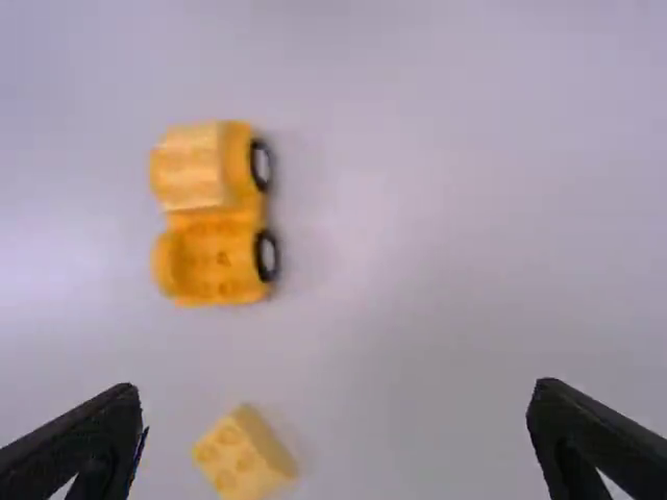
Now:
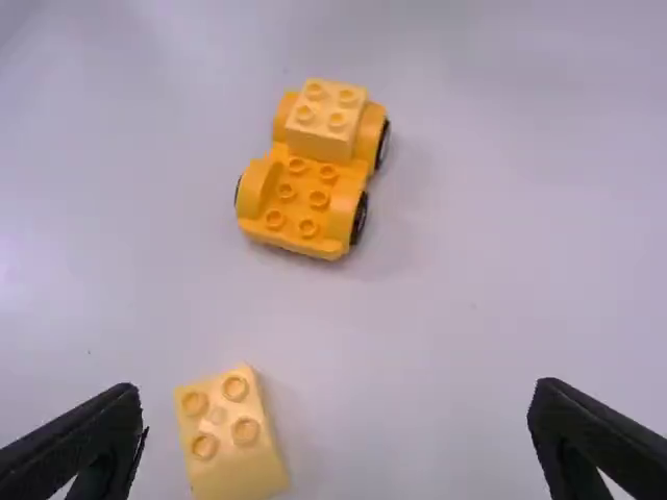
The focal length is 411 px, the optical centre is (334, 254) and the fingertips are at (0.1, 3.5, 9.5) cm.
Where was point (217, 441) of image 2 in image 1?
[229, 473]
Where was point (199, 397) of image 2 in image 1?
[208, 449]
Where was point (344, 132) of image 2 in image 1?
[214, 194]
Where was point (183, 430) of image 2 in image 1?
[207, 474]
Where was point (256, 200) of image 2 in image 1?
[174, 284]
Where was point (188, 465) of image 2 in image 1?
[219, 495]
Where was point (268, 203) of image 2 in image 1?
[186, 279]
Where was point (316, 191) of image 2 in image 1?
[219, 249]
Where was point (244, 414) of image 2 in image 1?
[240, 450]
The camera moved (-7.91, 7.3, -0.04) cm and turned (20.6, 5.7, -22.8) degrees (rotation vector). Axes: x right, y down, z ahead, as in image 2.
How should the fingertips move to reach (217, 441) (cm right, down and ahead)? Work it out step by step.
Same point in image 1: (229, 473)
Lens distortion: small
Without the rotation = (229, 473) rotated by (-20.6, -5.7, 22.8) degrees = (3, 635)
Parallax in x = 3 - 217 = -214 px
Pixels from centre = 3 - 334 = -331 px
Depth = (focal length * move right - pixels from centre * move ahead) / parallax = (411 * (-7.91) - (-331) * (-0.04)) / (-214) = (-3251.01 - 13.24) / (-214) = -3264.25 / (-214) = 15.3 cm
Right of the camera = (x - centre x) * depth / focal length = (217 - 334) * 15.3 / 411 = -4.4 cm
Down from the camera = (y - centre y) * depth / focal length = (441 - 254) * 15.3 / 411 = 7.0 cm
Offset = (right, down, depth) - fingertips = (-4.4, 7.0, 15.3) - (0.1, 3.5, 9.5) = (-4.5, 3.5, 5.8) cm
Between the fingers? no
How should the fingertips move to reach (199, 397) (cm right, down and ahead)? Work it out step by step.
Same point in image 1: (208, 449)
Lens distortion: small
Without the rotation = (208, 449) rotated by (-20.6, -5.7, 22.8) degrees = (-3, 586)
Parallax in x = -3 - 199 = -202 px
Pixels from centre = -3 - 334 = -337 px
Depth = (focal length * move right - pixels from centre * move ahead) / parallax = (411 * (-7.91) - (-337) * (-0.04)) / (-202) = (-3251.01 - 13.48) / (-202) = -3264.49 / (-202) = 16.2 cm
Right of the camera = (x - centre x) * depth / focal length = (199 - 334) * 16.2 / 411 = -5.3 cm
Down from the camera = (y - centre y) * depth / focal length = (397 - 254) * 16.2 / 411 = 5.6 cm
Offset = (right, down, depth) - fingertips = (-5.3, 5.6, 16.2) - (0.1, 3.5, 9.5) = (-5.4, 2.1, 6.7) cm
Between the fingers? no
